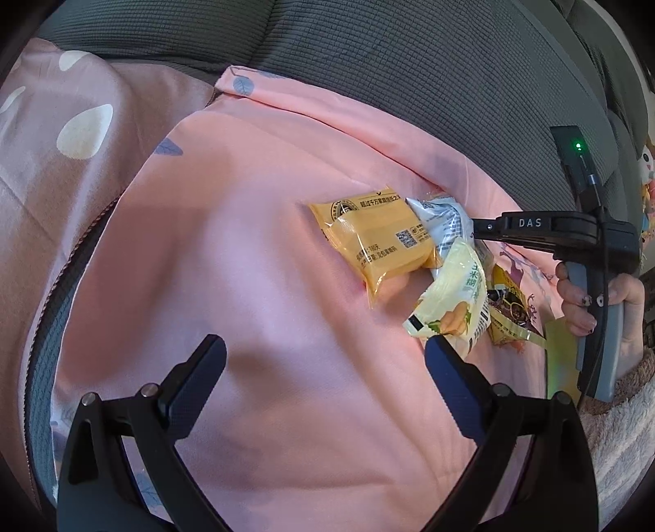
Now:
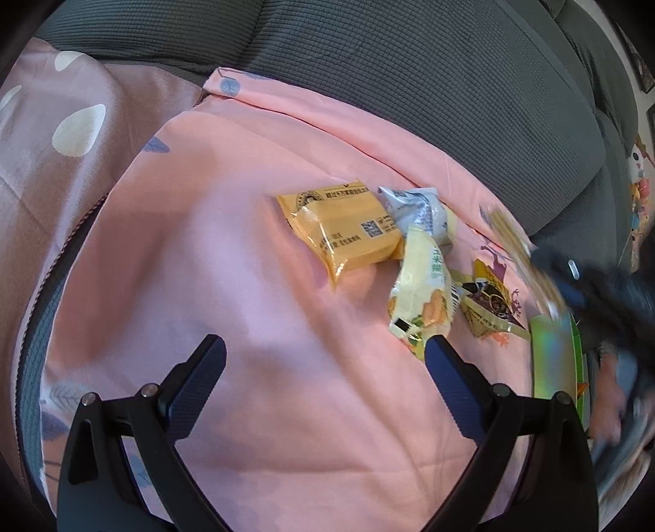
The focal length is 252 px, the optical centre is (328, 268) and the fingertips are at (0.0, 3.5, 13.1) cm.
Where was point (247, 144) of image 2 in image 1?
[265, 146]
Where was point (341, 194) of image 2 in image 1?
[375, 203]
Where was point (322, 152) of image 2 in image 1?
[342, 154]
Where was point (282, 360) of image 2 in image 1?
[301, 372]
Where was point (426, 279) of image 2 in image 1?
[457, 291]
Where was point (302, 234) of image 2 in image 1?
[338, 245]
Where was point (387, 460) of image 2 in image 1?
[408, 472]
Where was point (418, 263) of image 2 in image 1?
[454, 274]
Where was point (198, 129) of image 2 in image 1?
[212, 131]
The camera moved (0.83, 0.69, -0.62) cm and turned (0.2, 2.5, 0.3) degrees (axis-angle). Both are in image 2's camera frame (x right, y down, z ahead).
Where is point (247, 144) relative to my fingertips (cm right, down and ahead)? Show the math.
Same point in image 1: (265, 146)
Lens distortion: too large to triangulate
Depth by eye ≈ 18.3 cm
Right of the camera ≈ -6.7 cm
Down from the camera ≈ -10.3 cm
From the fingertips = (right, down, depth) - fingertips = (-6.7, -10.3, 18.3) - (0.0, 3.5, 13.1) = (-6.7, -13.8, 5.2) cm
Would the fingertips close on that exact spot? no
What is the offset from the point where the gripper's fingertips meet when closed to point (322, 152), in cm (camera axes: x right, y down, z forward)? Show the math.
Same point in image 1: (342, 154)
Lens distortion: small
With the camera's turn undone = (342, 154) rotated by (-0.2, -2.5, -0.3) degrees = (330, 155)
Shift in x = 330 - 322 = 8 px, too small to triangulate
Depth by eye ≈ 22.7 cm
Right of the camera ≈ -0.5 cm
Down from the camera ≈ -11.4 cm
From the fingertips = (right, down, depth) - fingertips = (-0.5, -11.4, 22.7) - (0.0, 3.5, 13.1) = (-0.5, -14.9, 9.6) cm
Would the fingertips close on that exact spot? no
